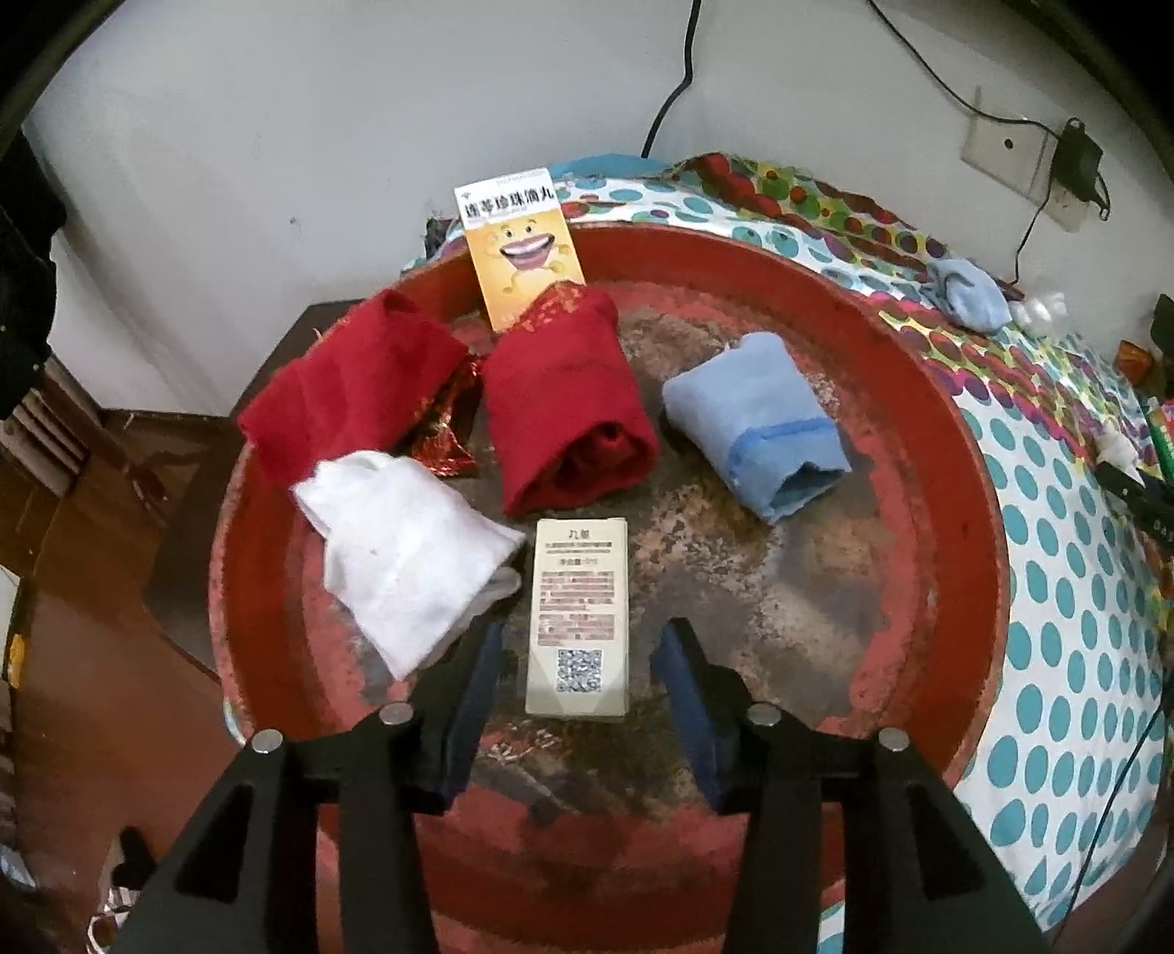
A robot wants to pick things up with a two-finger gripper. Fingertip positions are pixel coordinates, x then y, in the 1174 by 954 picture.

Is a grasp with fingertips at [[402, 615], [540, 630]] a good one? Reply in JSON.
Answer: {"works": false, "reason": "finger_hits_object"}

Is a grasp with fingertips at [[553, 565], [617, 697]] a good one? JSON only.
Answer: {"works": false, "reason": "too_narrow"}

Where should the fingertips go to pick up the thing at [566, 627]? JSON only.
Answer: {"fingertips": [[508, 626], [660, 630]]}

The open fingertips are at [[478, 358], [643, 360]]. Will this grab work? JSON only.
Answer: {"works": true}

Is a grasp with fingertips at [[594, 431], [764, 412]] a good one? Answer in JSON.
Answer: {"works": false, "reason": "finger_hits_object"}

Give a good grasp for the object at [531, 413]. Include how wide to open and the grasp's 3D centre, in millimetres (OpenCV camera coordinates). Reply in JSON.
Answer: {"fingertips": [[462, 415], [648, 382]], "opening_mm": 78, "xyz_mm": [-9, -43, 179]}

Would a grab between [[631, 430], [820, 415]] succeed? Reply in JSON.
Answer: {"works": false, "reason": "blocked"}

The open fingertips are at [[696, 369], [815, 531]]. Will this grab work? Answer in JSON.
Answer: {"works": true}

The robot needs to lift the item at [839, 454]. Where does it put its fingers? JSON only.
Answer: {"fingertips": [[659, 390], [798, 522]]}

